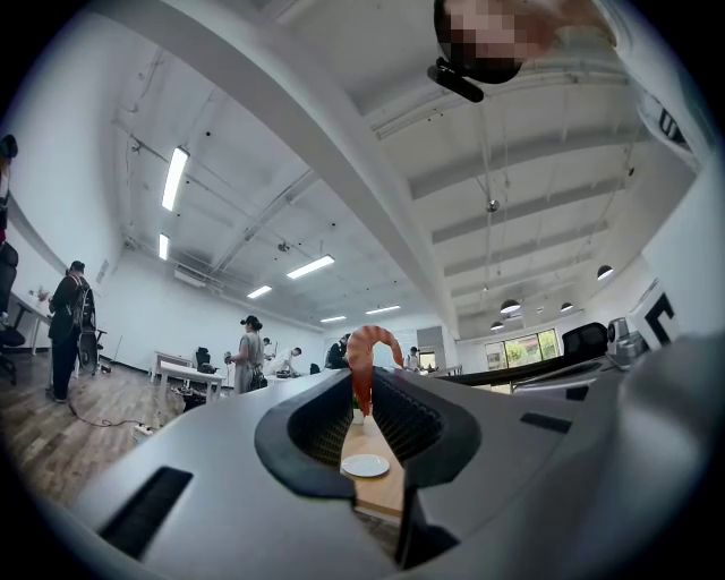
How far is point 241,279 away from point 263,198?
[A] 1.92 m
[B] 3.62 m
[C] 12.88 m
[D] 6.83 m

[B] 3.62 m

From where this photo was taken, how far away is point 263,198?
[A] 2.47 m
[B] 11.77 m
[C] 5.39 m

[A] 2.47 m

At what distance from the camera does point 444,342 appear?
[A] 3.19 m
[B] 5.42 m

[B] 5.42 m

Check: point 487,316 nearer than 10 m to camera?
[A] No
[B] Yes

[B] Yes

